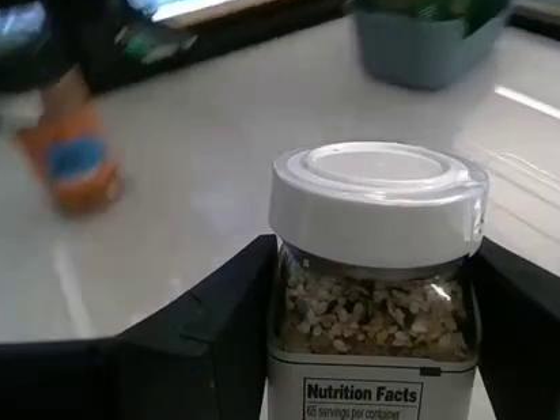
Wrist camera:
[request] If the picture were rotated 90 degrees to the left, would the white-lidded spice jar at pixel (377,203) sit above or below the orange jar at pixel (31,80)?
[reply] above
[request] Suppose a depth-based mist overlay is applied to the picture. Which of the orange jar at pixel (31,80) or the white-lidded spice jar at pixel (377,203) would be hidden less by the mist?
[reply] the white-lidded spice jar
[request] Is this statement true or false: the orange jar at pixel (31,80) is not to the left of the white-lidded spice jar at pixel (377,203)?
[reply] false
